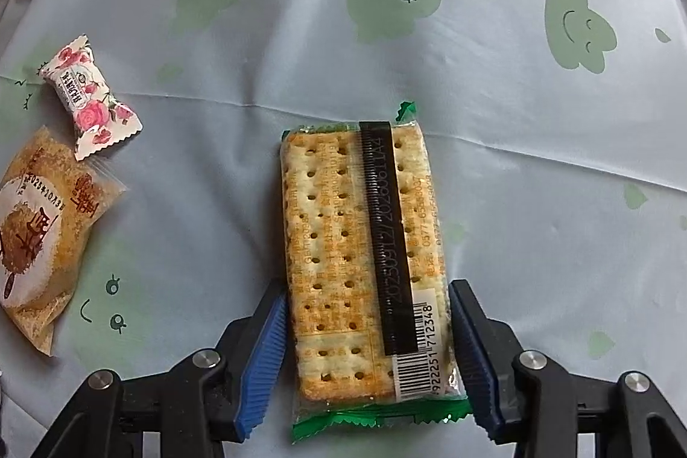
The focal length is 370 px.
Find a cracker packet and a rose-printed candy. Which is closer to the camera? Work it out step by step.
Cracker packet: pixel (364, 248), depth ~ 10.9 cm
Rose-printed candy: pixel (103, 120), depth ~ 13.1 cm
Comparison: 10.9 < 13.1
Answer: cracker packet
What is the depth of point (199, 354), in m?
0.075
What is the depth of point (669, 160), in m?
0.136
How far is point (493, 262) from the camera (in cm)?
12.5
